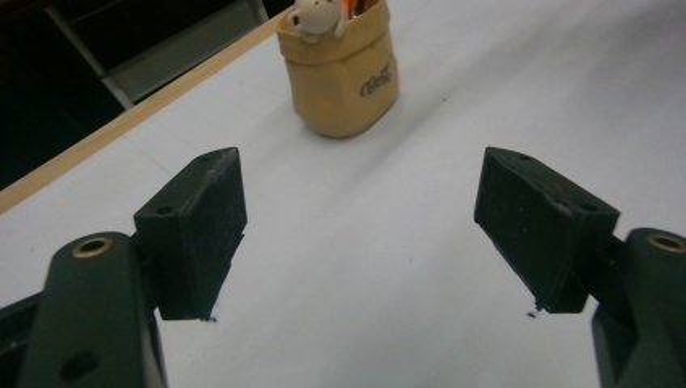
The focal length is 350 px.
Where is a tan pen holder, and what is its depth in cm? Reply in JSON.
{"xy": [342, 68], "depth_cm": 22.1}
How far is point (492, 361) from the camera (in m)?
0.14
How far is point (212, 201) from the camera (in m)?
0.09
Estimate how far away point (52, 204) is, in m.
0.30
